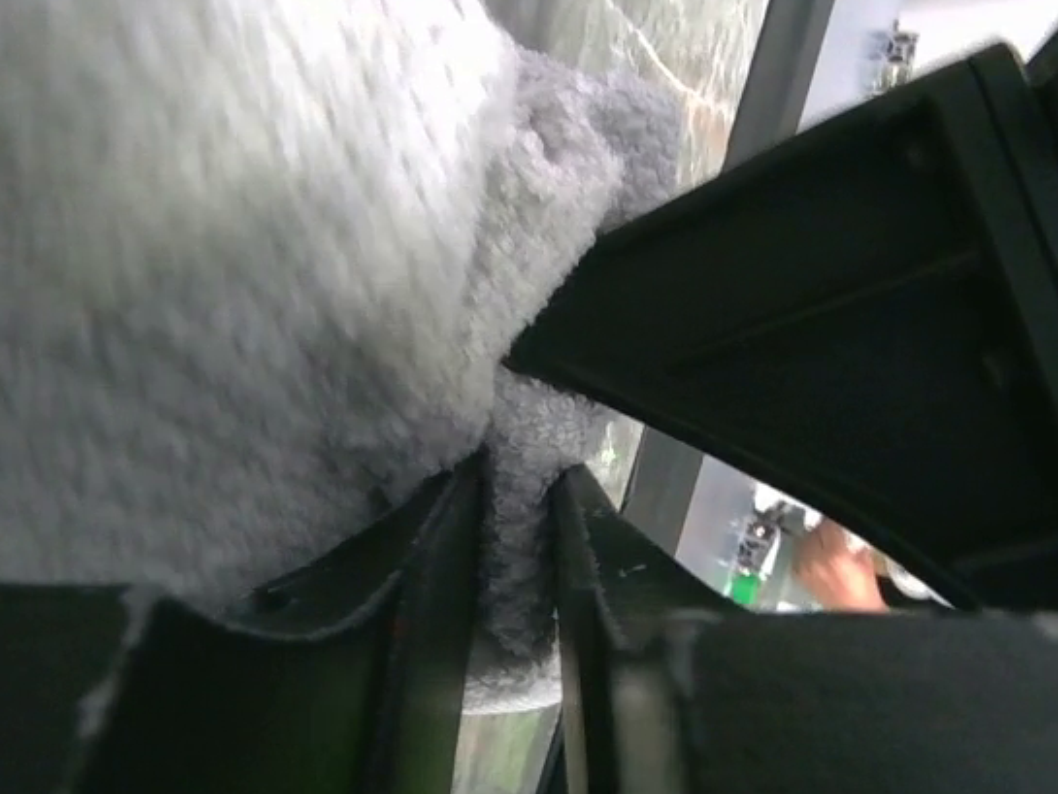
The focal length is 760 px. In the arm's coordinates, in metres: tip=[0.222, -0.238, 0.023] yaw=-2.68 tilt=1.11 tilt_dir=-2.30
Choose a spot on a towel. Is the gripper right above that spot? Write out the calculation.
Towel: at (261, 197)
Where the gripper would land: (436, 438)
Error right in the picture ~ -0.039 m
Error up in the picture ~ 0.063 m
Picture right, in the arm's axes = (cos(yaw), sin(yaw)) = (cos(-2.68), sin(-2.68)) = (-0.895, -0.445)
Picture up, in the arm's axes = (-sin(yaw), cos(yaw)) = (0.445, -0.895)
Move = error right * picture right + error up * picture up = -0.039 * (-0.895, -0.445) + 0.063 * (0.445, -0.895) = (0.063, -0.039) m
New position = tip + move = (0.222, -0.238) + (0.063, -0.039) = (0.285, -0.277) m
Length of the move = sqrt(0.063**2 + (-0.039)**2) = 0.074 m
Lined up (within 0.02 m)? 0.074 >= 0.02, so no
